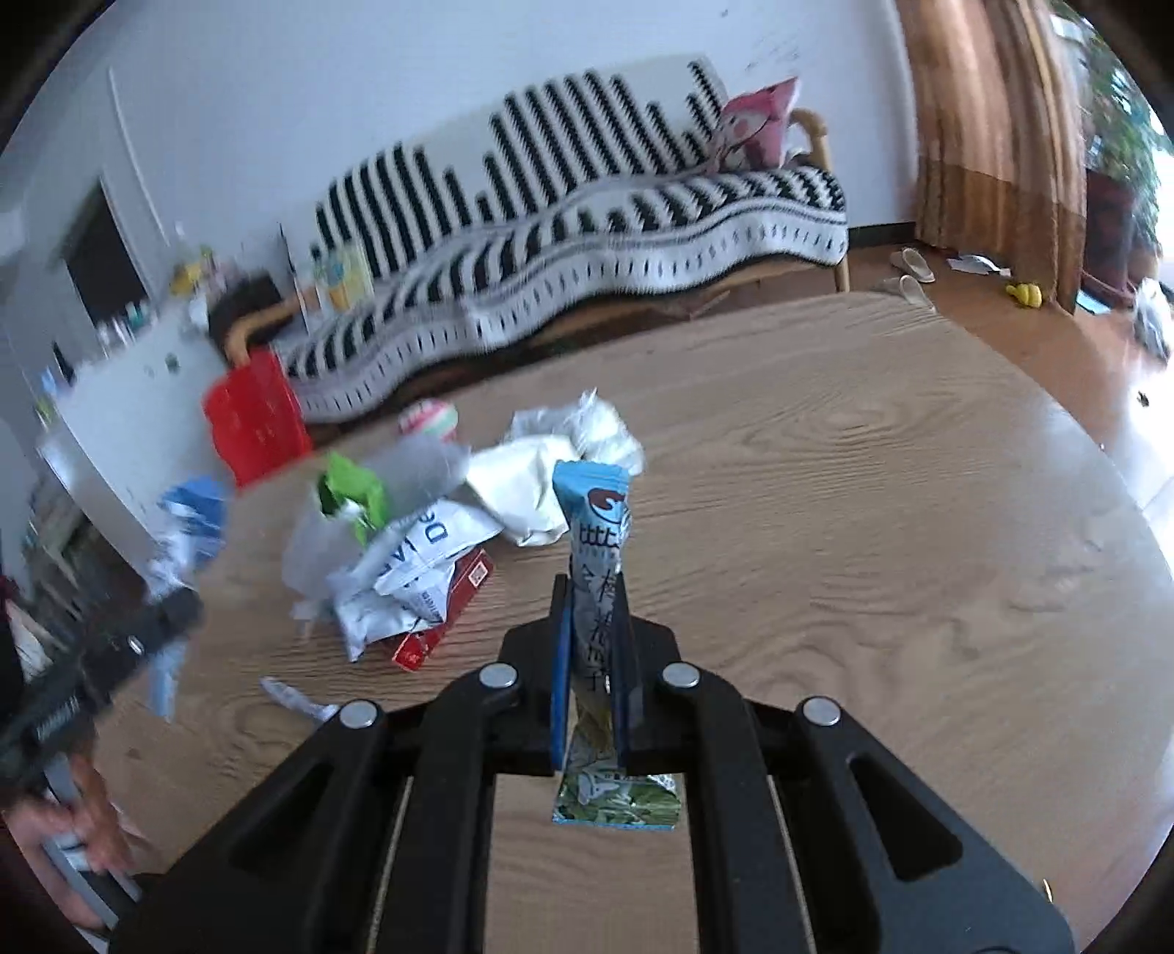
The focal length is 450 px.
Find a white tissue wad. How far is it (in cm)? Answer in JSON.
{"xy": [511, 475], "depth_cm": 25.8}
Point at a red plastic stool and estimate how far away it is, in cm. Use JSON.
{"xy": [250, 409], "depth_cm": 91.7}
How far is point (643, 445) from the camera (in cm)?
33.2
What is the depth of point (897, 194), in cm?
134.5
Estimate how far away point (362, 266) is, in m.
1.233
